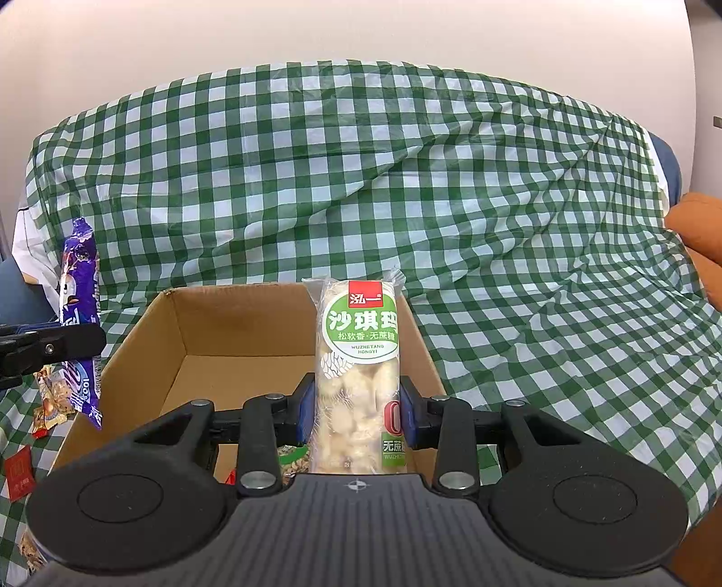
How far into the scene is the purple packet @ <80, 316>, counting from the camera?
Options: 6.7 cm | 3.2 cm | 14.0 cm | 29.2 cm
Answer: 14.0 cm
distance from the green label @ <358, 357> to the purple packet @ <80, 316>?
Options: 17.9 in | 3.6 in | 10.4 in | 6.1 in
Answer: 6.1 in
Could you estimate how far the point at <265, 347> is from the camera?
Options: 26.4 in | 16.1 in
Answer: 16.1 in
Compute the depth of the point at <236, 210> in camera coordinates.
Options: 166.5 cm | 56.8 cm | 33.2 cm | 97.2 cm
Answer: 56.8 cm
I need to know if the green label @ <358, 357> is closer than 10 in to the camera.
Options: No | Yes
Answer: Yes
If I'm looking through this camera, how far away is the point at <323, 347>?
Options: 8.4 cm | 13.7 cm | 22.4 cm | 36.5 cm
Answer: 13.7 cm
